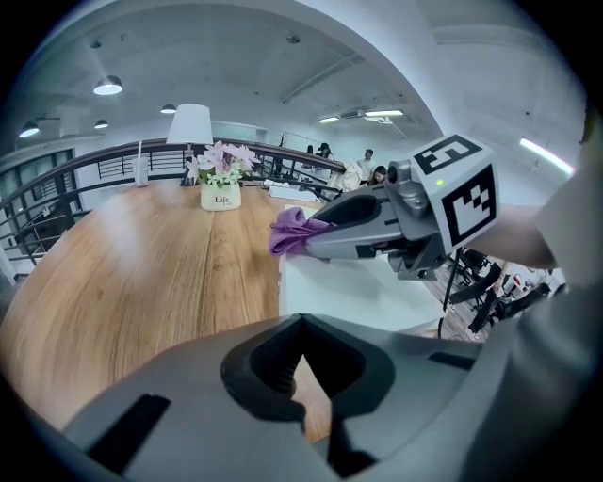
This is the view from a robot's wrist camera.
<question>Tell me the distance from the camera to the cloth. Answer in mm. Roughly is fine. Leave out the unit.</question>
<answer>161</answer>
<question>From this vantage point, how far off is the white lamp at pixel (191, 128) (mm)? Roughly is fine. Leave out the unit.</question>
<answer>416</answer>
